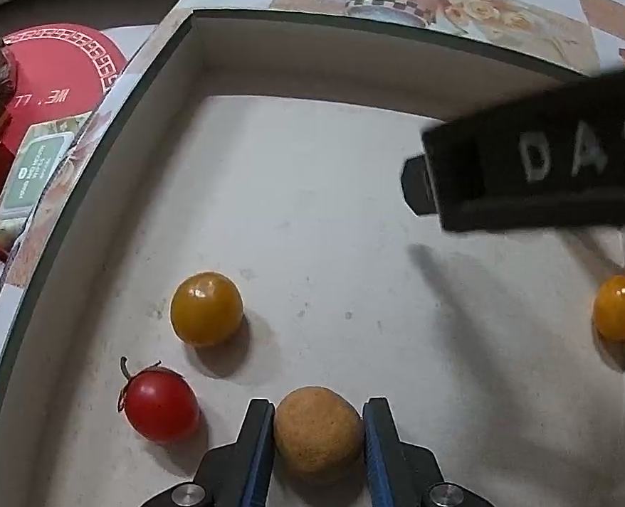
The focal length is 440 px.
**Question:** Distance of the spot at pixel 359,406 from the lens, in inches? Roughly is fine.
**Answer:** 5 in.

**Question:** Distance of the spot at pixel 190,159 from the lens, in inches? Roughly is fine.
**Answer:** 7 in.

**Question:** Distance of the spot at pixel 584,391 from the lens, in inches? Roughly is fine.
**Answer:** 5 in.

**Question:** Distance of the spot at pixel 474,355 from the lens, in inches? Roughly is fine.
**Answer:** 5 in.

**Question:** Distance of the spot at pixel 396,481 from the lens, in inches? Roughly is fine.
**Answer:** 3 in.

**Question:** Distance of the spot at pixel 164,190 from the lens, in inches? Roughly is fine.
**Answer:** 7 in.

